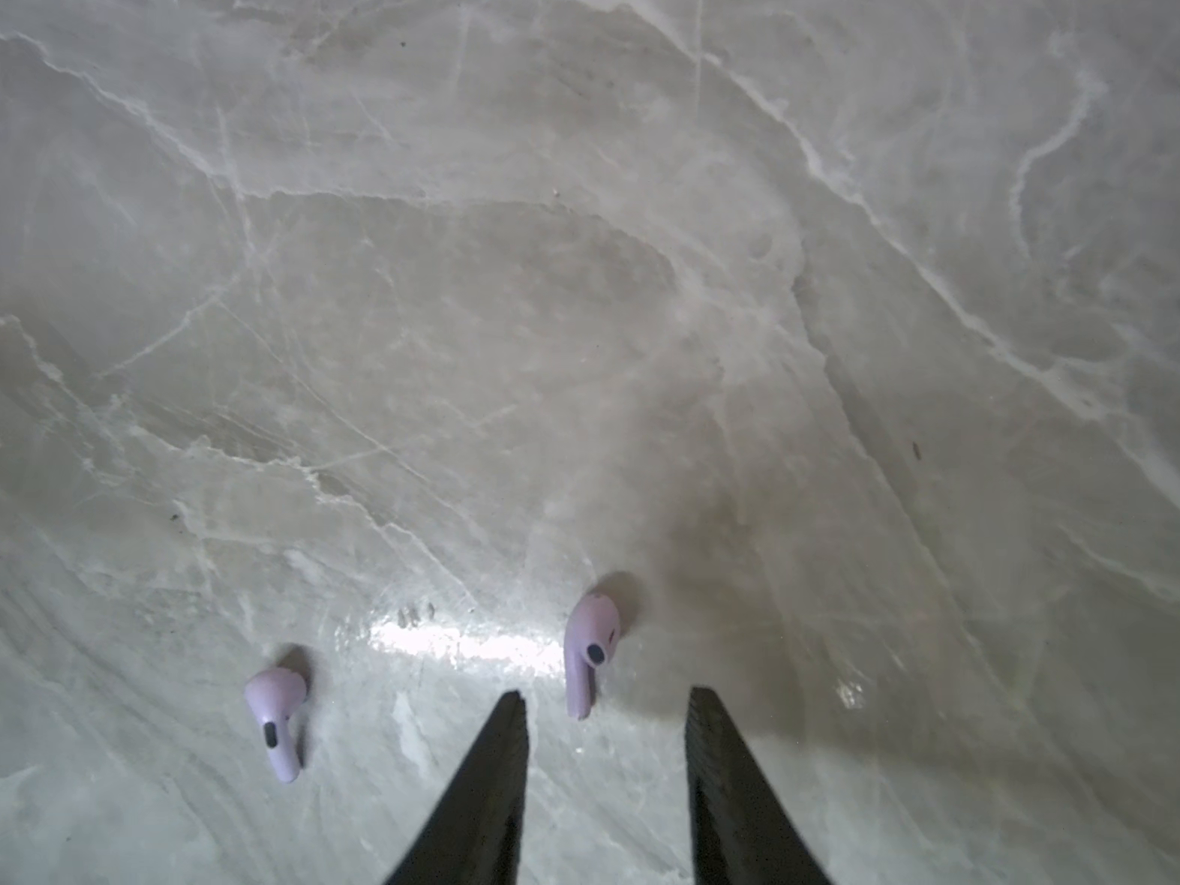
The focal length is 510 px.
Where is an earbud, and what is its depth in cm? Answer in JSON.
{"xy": [593, 630], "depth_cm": 12.9}
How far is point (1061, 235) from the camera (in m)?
0.118
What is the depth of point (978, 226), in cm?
12.1
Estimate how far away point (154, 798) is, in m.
0.165
